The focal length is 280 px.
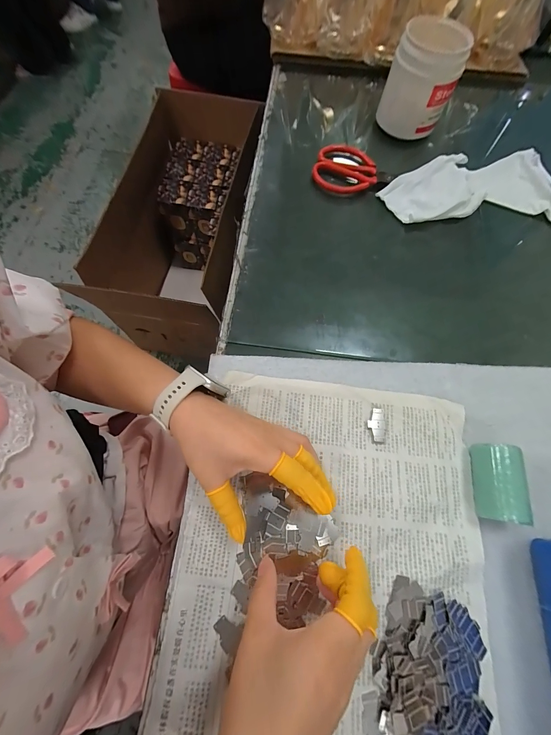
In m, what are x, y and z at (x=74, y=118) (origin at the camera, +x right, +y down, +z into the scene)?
(-0.992, -1.233, 1.408)

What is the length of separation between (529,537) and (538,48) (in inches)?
33.49

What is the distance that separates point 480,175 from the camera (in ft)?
1.362

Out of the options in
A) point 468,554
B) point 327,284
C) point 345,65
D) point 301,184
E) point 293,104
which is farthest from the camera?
point 293,104

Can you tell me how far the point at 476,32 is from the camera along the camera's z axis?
45.3 cm

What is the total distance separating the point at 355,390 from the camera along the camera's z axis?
309mm

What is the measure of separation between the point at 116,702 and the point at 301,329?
0.463m

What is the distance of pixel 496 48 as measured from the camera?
1.521ft

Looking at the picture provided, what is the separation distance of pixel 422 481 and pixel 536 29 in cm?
72.9

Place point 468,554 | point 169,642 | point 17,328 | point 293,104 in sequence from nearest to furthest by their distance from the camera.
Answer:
1. point 17,328
2. point 169,642
3. point 468,554
4. point 293,104

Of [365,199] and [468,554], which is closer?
[468,554]

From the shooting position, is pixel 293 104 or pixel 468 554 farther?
pixel 293 104

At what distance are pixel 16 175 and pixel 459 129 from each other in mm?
1768

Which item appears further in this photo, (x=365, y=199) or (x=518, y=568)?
(x=365, y=199)

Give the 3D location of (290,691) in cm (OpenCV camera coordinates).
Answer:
(0.9, 18.1, 16.2)

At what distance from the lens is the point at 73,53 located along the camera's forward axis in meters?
1.552

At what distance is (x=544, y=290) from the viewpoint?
0.351 meters

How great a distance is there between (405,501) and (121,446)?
33.7cm

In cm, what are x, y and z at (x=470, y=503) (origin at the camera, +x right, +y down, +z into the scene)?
(18.9, 13.1, 27.3)

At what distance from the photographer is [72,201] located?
1.268 meters

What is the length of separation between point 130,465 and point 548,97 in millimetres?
1068

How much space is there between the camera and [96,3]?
1.380 m

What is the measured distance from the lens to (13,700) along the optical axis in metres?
0.163
